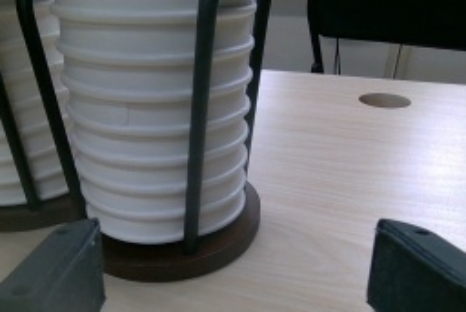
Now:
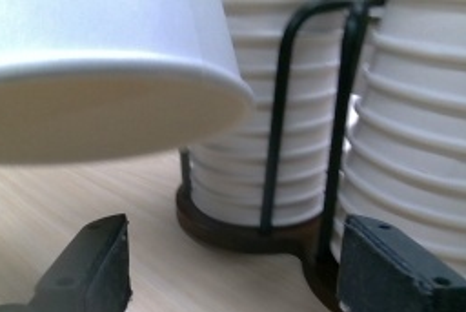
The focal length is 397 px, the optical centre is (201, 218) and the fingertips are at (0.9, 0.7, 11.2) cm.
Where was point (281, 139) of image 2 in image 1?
[14, 116]
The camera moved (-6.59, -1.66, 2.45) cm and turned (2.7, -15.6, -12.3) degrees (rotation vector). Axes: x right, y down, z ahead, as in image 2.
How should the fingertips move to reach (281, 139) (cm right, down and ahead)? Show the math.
Match in image 1: (14, 116)
Lens distortion: small
Corrected for the turn = (14, 116) rotated by (-2.7, 15.6, 12.3) degrees = (155, 119)
Disparity in x = 155 - 281 = -126 px
Pixels from centre = 155 - 201 = -46 px
Depth = (focal length × move right - pixels from centre × move ahead) / disparity = (397 × (-6.59) - (-46) × 2.45) / (-126) = (-2616.23 - (-112.7)) / (-126) = -2503.53 / (-126) = 19.9 cm
Right of the camera = (x - centre x) × depth / focal length = (281 - 201) × 19.9 / 397 = 4.0 cm
Down from the camera = (y - centre y) × depth / focal length = (139 - 218) × 19.9 / 397 = -4.0 cm
Offset = (right, down, depth) - fingertips = (4.0, -4.0, 19.9) - (0.9, 0.7, 11.2) = (3.1, -4.7, 8.7) cm
Between the fingers? no
